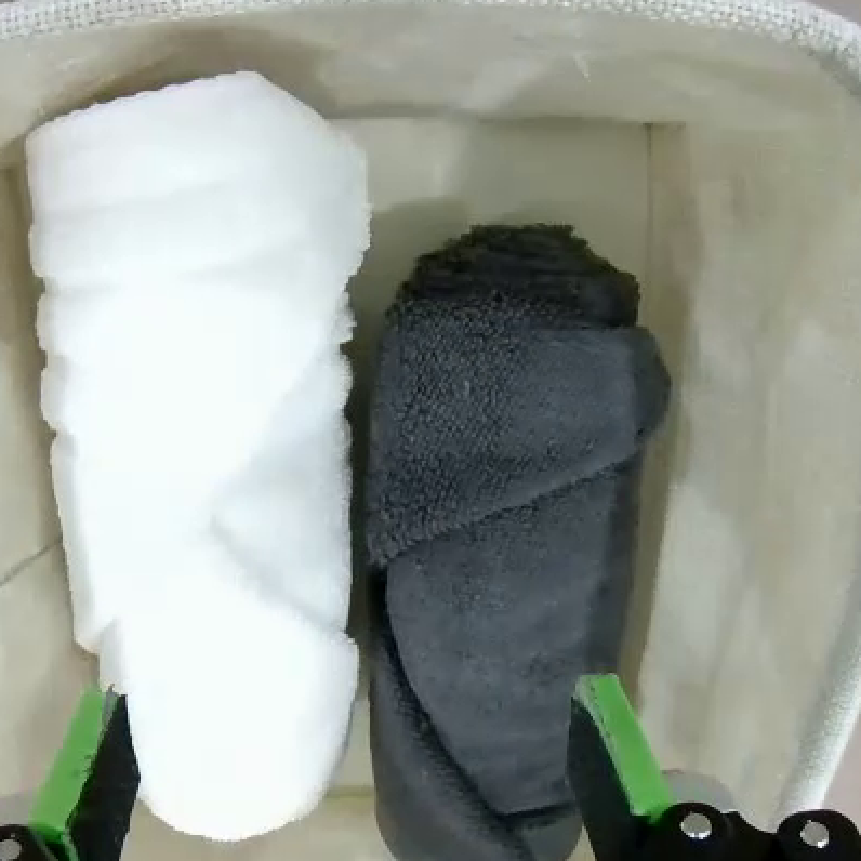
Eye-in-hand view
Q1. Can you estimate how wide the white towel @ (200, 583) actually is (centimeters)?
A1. Roughly 7.6 centimeters.

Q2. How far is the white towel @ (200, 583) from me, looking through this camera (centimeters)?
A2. Roughly 19.0 centimeters.

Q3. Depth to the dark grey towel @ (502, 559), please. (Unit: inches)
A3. Roughly 7.8 inches.

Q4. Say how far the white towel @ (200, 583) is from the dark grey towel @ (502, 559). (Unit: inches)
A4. Roughly 3.0 inches.

